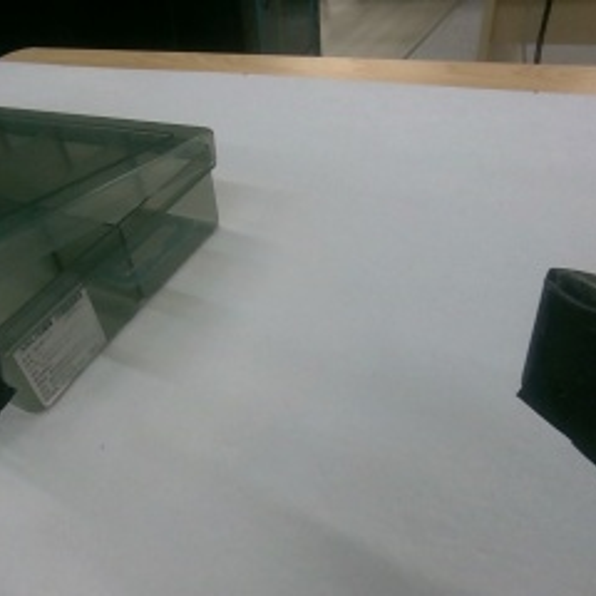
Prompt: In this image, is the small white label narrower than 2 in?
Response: yep

